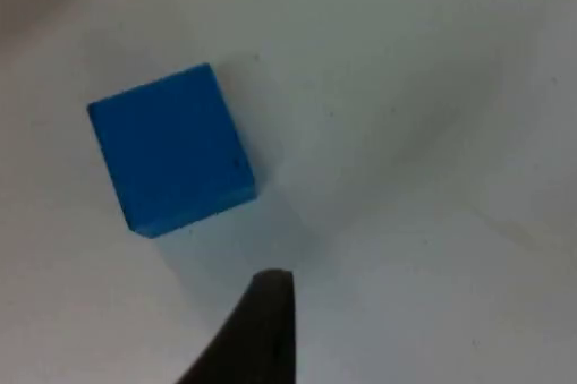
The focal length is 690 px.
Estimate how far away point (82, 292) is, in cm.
28.6
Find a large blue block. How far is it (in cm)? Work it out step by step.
Position in the image: (175, 158)
Endpoints: (109, 175), (235, 129)
Size in the image = sqrt((235 - 109)^2 + (175 - 129)^2) = 134 px
True size: about 4.9 cm
Distance = focal length * true size / size in the image = 690 * 4.9 / 134 = 25.2 cm
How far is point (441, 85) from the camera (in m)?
0.32
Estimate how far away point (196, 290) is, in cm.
29.0
